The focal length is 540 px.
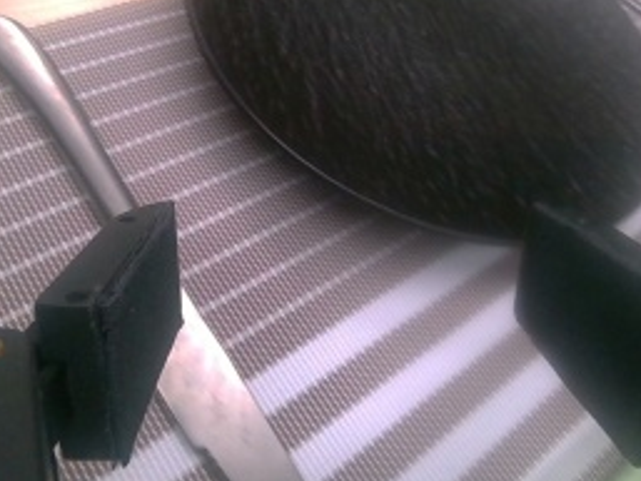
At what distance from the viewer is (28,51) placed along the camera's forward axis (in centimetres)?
17.9

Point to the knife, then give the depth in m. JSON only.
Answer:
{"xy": [210, 385], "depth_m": 0.151}

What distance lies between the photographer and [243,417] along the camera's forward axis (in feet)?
0.490

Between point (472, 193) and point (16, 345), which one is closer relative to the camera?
point (16, 345)

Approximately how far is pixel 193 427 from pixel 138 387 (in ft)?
0.227

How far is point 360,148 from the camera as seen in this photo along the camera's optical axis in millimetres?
187

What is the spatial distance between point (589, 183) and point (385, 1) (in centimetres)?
11.6

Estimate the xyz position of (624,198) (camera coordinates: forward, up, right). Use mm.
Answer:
(202, 16, 111)

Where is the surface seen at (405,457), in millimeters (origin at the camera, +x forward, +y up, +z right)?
(157, -62, 24)

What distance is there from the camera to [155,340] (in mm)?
89

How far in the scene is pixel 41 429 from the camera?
5.5 cm

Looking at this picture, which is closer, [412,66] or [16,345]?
[16,345]

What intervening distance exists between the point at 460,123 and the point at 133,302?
167 mm

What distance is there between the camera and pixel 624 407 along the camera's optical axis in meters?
0.082

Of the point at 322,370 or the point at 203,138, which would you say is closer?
the point at 322,370

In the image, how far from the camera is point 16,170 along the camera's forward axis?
16.4cm

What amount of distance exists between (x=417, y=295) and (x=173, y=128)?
102mm

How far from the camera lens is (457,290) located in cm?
18.8
